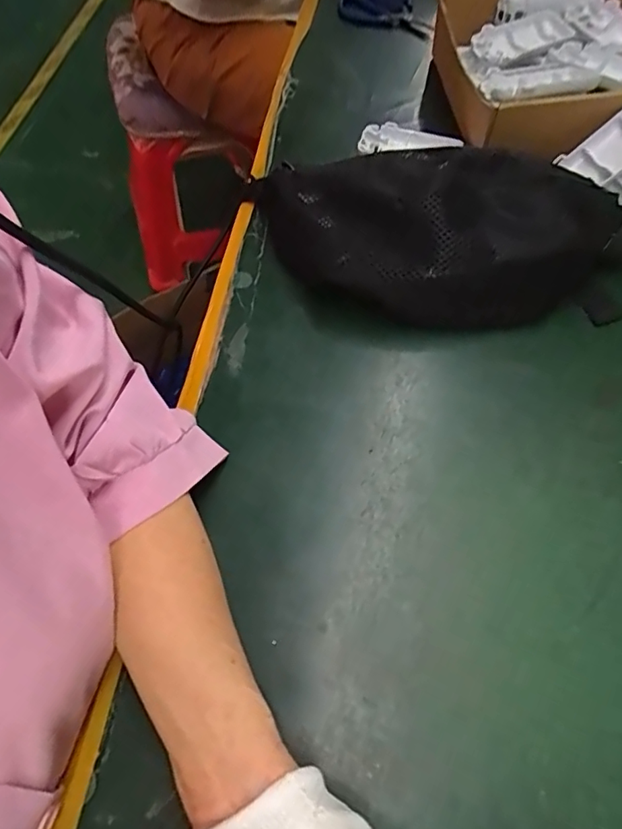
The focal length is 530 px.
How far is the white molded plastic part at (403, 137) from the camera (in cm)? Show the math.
Endpoints: (357, 149), (461, 141)
True span ≈ 10.1 cm
Span in pixels = √((461 - 357)² + (149 - 141)²) = 104 px
Distance = focal length · true span / span in pixels = 530 · 10.1 / 104 = 51.5 cm
